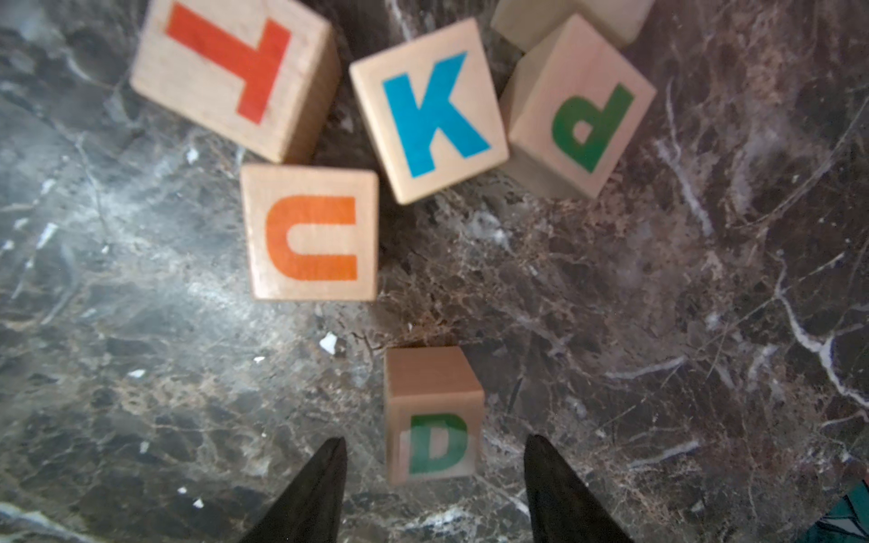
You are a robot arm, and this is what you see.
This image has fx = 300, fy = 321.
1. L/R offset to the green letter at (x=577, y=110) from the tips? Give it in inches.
1.4 inches to the right.
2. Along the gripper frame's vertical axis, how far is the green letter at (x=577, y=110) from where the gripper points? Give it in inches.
3.5 inches up.
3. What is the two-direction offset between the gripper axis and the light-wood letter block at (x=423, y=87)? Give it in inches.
0.1 inches to the left / 3.7 inches up.
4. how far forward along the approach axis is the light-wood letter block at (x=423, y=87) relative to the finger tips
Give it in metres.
0.015 metres.
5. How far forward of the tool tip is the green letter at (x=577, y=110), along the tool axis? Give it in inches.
0.9 inches.
